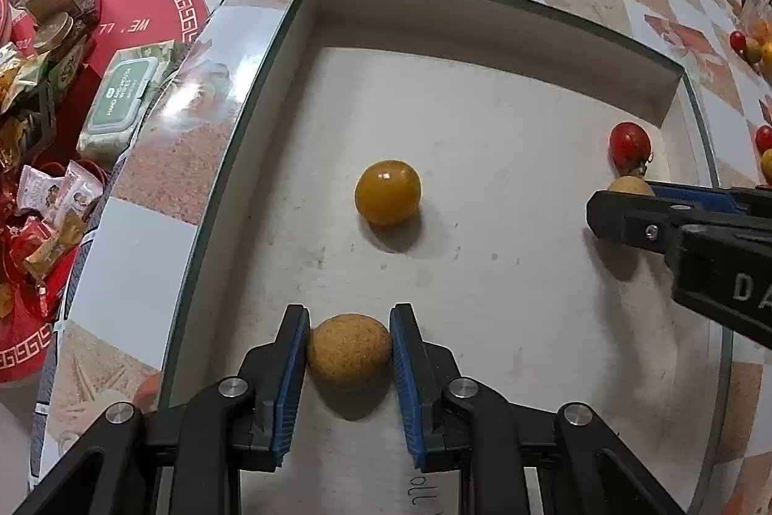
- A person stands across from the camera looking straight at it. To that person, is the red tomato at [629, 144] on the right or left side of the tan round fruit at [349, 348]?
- left
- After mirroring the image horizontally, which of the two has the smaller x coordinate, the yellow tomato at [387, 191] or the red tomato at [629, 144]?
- the red tomato
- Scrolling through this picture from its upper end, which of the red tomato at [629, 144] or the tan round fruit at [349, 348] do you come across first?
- the red tomato
